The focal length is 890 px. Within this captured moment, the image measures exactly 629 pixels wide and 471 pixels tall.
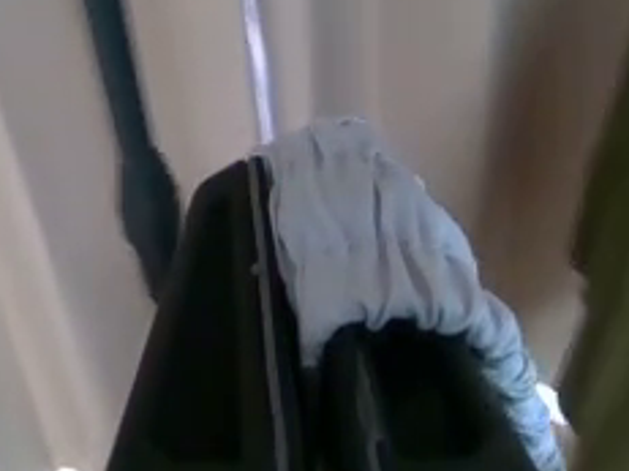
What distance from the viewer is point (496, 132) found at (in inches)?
32.66

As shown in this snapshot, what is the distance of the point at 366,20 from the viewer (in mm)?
699

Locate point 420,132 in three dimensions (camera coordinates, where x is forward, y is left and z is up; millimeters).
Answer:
(801, -92, 93)

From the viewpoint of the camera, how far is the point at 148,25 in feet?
2.124

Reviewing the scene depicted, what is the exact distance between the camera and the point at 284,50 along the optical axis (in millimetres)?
693

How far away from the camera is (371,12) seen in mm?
695

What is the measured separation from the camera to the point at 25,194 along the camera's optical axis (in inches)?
28.70

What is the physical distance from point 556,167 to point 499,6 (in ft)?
0.710

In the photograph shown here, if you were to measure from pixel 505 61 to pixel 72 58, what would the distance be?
364 millimetres

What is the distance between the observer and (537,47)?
770 mm

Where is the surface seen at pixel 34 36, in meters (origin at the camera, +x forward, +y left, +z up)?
(0.629, 0.207, 0.147)

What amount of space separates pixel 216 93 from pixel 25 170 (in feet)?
0.562

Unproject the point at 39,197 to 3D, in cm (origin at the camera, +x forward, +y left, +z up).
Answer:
(73.5, 23.6, 3.3)

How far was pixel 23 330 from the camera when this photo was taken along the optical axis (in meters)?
0.857

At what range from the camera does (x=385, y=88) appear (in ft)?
2.482
